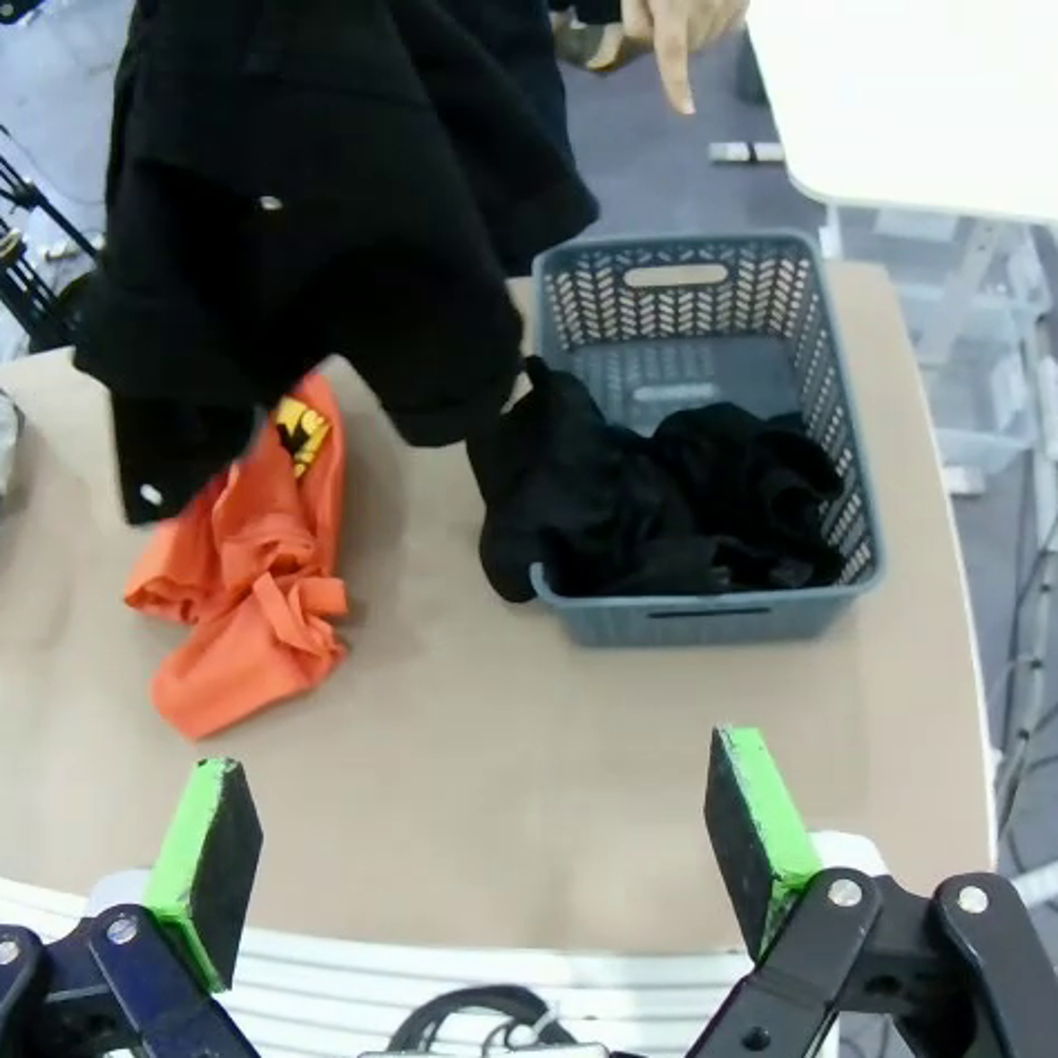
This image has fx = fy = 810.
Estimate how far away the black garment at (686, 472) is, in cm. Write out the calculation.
Actual size ≈ 25.0 cm
Edge pixels: (477, 482), (832, 466)
Apparent size = √((832 − 477)² + (482 − 466)²) = 355 px
Distance from the camera = focal length × actual size / apparent size = 810 × 25.0 / 355 = 57.0 cm
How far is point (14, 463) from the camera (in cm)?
79.0
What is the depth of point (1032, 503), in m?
1.480
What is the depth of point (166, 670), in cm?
61.2
